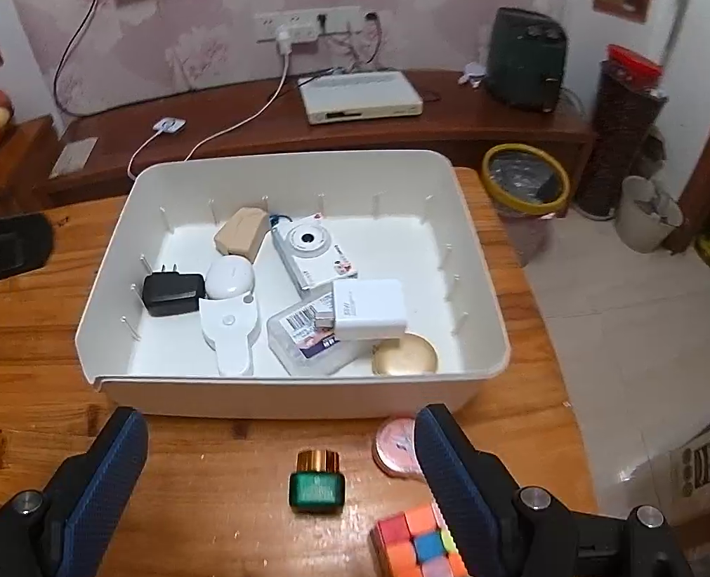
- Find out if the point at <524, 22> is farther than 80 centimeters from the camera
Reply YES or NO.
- YES
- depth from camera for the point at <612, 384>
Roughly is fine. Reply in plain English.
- From where the picture was taken, the point at <612, 384> is about 105 centimeters away.
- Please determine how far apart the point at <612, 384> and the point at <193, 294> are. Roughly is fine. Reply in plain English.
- From the point at <612, 384> to the point at <193, 294> it is 114 centimeters.
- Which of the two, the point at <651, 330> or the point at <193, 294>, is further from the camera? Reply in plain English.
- In terms of distance to the camera, between the point at <651, 330> and the point at <193, 294> the larger belongs to the point at <651, 330>.
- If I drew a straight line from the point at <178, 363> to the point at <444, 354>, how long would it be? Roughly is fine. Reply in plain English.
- The distance from the point at <178, 363> to the point at <444, 354> is 23 centimeters.
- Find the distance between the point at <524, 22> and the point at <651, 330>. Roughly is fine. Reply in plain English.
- The Euclidean distance from the point at <524, 22> to the point at <651, 330> measures 100 centimeters.
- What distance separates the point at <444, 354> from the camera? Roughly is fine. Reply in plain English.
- Relative to the camera, the point at <444, 354> sits at a depth of 37 centimeters.
